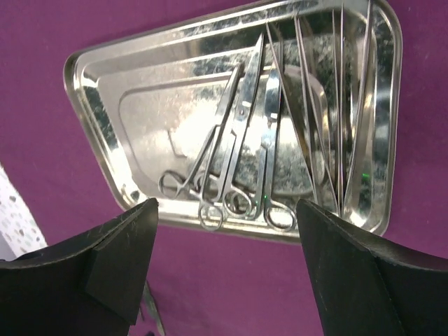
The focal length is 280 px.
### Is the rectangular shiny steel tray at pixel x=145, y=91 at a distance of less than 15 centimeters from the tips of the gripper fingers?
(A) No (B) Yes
B

